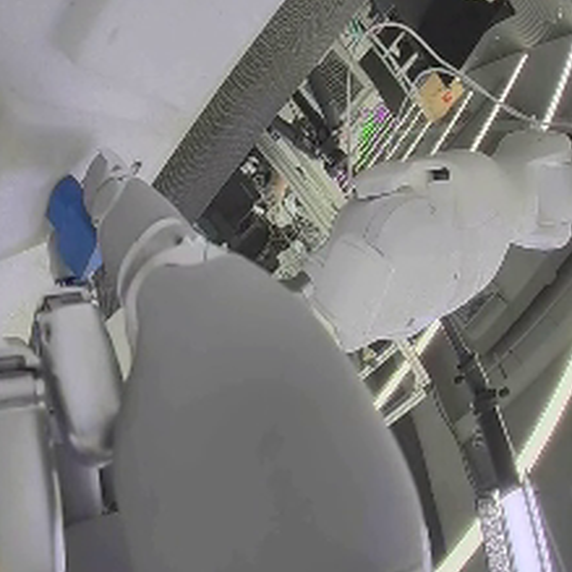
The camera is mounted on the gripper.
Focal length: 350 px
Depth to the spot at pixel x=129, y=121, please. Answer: Approx. 13.2 cm
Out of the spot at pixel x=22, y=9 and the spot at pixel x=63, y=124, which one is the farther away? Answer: The spot at pixel x=63, y=124
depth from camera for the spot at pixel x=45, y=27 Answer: Approx. 6.3 cm
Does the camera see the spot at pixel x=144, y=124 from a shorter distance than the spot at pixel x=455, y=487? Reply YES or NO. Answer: YES
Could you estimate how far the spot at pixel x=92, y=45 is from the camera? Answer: Approx. 8.1 cm
